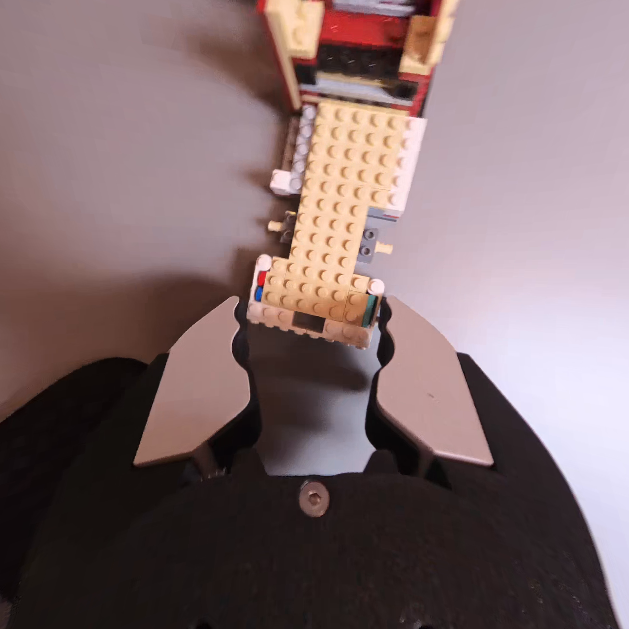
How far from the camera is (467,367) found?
3.30 inches

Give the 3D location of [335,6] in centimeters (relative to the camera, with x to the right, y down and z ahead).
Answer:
(0.8, -11.2, 9.6)

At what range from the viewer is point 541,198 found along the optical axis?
0.131 metres

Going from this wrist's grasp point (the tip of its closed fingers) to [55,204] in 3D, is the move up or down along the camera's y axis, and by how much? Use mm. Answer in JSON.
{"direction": "up", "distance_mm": 60}

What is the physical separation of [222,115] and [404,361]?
0.161 meters

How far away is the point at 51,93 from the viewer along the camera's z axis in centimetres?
15.6

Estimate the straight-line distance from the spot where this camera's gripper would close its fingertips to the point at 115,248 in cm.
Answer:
12.6

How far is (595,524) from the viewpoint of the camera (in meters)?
0.144

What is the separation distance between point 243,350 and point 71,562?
0.068 meters

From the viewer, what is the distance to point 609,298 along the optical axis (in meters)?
0.132

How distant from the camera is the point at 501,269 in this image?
0.449 ft

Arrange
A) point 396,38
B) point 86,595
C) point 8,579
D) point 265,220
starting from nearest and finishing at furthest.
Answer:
point 86,595, point 396,38, point 265,220, point 8,579

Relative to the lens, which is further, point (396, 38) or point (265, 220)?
point (265, 220)

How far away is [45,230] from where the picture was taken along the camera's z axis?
166 millimetres

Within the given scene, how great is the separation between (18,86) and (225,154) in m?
0.137

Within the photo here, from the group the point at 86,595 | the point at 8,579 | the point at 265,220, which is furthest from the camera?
the point at 8,579

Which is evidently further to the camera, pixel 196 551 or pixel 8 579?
pixel 8 579

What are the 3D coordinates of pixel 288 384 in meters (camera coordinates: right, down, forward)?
(-0.015, 0.041, 0.157)

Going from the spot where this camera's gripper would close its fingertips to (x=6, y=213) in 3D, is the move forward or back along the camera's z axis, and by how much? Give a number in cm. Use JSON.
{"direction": "forward", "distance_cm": 2.3}

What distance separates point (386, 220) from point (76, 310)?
7.80 inches

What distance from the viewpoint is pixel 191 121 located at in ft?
0.487

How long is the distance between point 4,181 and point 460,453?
0.909ft

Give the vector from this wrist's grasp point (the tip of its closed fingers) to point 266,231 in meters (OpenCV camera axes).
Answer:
(-0.027, -0.039, 0.005)

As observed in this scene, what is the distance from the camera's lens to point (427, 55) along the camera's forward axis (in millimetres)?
90

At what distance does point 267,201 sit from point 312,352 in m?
0.089

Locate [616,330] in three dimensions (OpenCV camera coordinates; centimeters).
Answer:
(15.2, 0.8, 13.3)

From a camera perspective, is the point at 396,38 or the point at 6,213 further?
the point at 6,213
